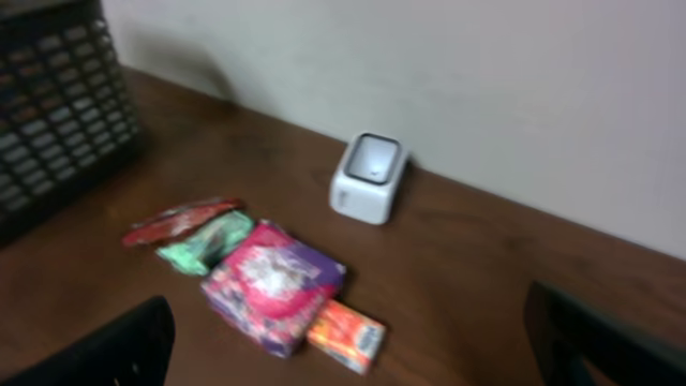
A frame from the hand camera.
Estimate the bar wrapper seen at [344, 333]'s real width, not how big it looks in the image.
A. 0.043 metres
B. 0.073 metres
B
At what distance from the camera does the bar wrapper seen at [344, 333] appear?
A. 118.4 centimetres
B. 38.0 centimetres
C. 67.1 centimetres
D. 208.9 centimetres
B
